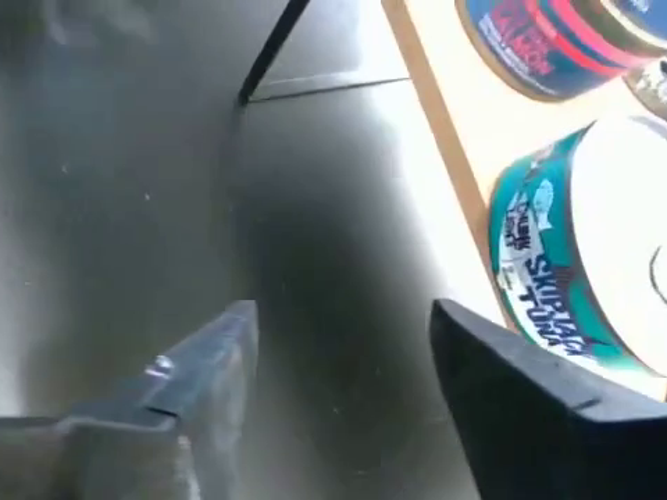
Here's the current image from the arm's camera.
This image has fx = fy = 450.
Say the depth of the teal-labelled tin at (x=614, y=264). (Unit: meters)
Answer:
Maybe 0.143 meters.
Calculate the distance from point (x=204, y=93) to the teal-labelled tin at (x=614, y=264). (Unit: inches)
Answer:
9.7 inches or so.
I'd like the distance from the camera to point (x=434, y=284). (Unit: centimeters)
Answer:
Around 33.6 centimeters.
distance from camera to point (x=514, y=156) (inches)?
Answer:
That's 7.2 inches.
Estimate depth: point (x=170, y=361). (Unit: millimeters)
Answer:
That's 73 millimeters.
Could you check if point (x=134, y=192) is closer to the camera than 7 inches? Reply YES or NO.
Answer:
NO.
